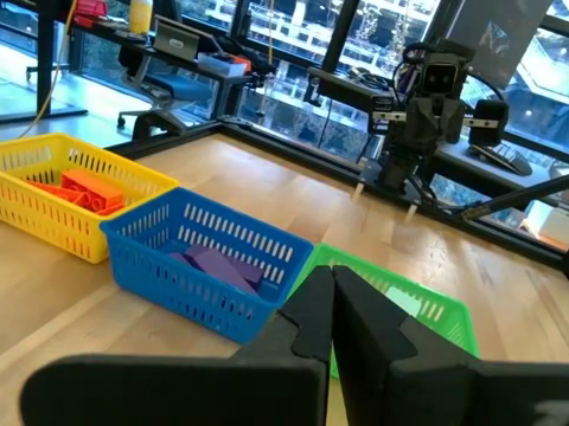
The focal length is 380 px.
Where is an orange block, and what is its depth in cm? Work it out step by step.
Pixel: (77, 179)
Edges: (61, 174), (115, 205)
Size in the image = sqrt((115 - 61)^2 + (205 - 174)^2) = 62 px
True size ≈ 6.4 cm
Distance = focal length * true size / size in the image = 380 * 6.4 / 62 = 39.2 cm
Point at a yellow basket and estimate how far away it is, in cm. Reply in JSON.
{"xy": [27, 159], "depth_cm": 37.5}
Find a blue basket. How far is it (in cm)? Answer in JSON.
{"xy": [180, 219], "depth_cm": 38.6}
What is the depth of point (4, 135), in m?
2.363
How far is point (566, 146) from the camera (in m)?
3.267
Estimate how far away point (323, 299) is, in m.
0.081
